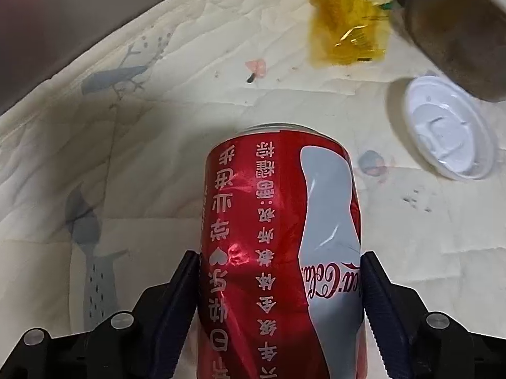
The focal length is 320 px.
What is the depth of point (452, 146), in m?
0.231
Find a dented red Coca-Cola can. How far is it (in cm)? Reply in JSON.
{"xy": [278, 271], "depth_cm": 9.6}
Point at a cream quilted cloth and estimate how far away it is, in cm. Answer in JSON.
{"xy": [34, 162], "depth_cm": 13.1}
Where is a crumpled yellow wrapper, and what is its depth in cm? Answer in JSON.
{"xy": [346, 17], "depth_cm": 21.8}
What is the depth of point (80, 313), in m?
0.128
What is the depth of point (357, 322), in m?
0.098
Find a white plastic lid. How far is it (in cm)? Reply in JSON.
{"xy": [450, 136], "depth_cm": 23.6}
